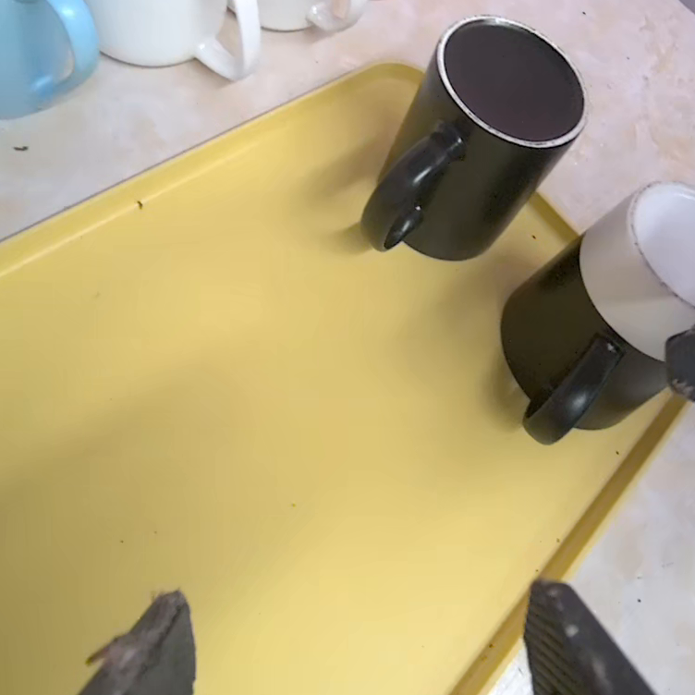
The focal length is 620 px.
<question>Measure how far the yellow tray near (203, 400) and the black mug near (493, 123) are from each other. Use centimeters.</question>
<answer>about 17.6 cm</answer>
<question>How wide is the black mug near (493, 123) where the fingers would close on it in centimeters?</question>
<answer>about 7.4 cm</answer>
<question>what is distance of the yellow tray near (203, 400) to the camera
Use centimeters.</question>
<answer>about 28.3 cm</answer>
